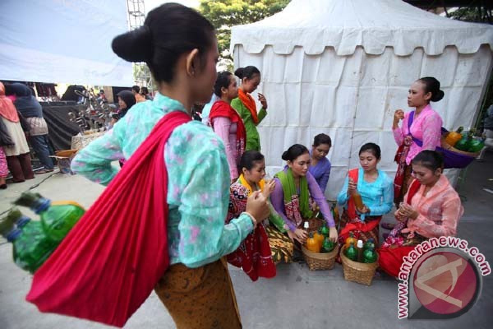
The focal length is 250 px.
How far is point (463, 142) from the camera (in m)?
2.352
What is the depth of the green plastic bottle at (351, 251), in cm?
205.3
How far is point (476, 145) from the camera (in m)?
2.295
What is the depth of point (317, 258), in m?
2.152
